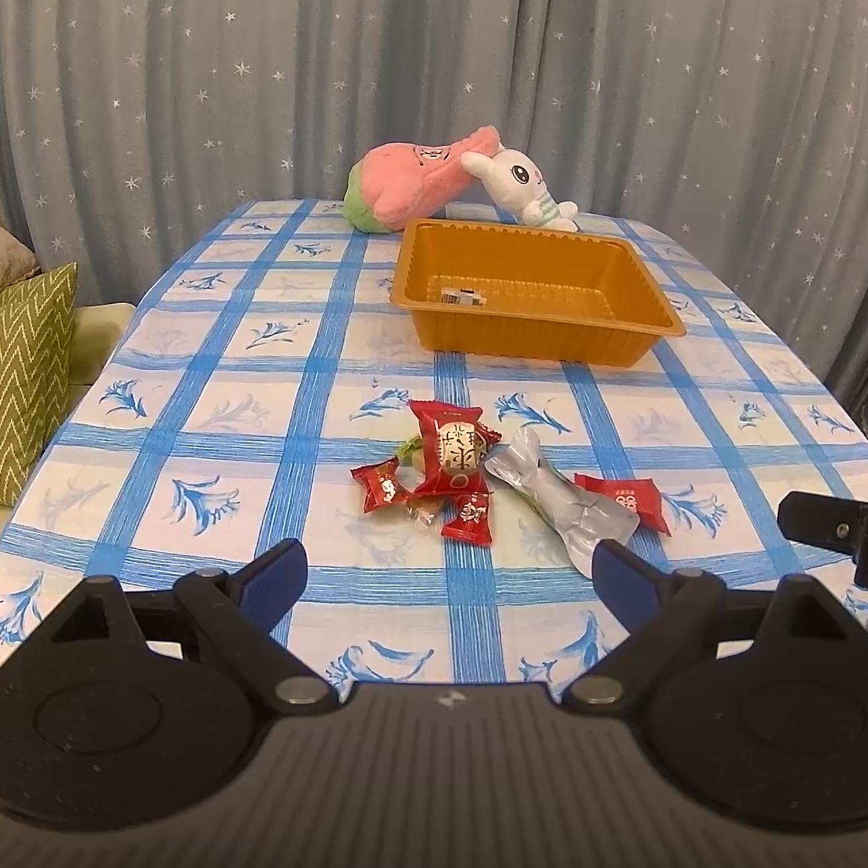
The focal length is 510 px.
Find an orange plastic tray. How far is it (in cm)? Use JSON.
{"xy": [563, 295], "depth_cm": 57.8}
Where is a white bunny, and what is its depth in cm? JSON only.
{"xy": [514, 182], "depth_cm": 62.7}
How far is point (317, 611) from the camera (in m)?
0.259
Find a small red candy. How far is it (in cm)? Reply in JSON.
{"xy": [379, 478], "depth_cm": 31.6}
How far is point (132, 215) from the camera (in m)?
0.827
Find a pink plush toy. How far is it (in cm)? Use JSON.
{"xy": [397, 182], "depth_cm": 62.6}
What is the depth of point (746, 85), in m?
0.714
